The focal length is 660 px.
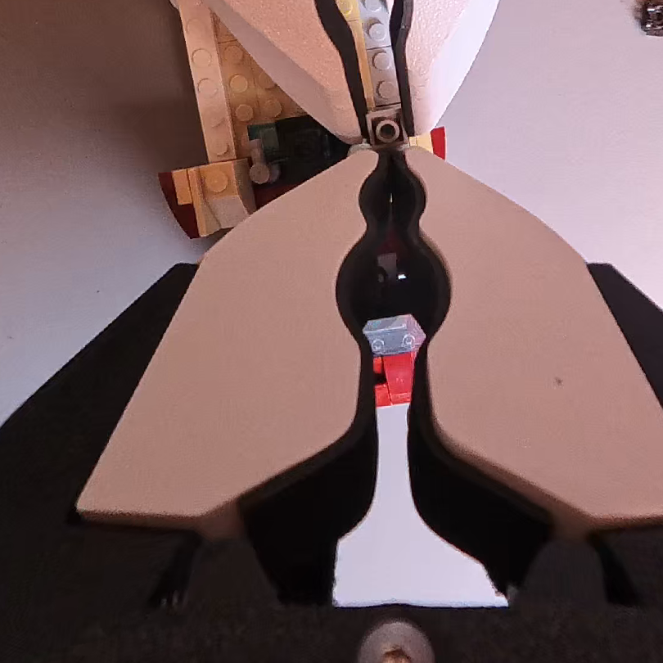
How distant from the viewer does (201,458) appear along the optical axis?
0.075 m

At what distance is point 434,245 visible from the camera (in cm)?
9.8

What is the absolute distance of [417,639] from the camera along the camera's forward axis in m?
0.057

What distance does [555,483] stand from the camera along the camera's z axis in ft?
0.226

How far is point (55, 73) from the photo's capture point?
201 mm

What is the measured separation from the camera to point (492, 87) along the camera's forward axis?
18.6 cm

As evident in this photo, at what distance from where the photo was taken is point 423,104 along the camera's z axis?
4.82 inches
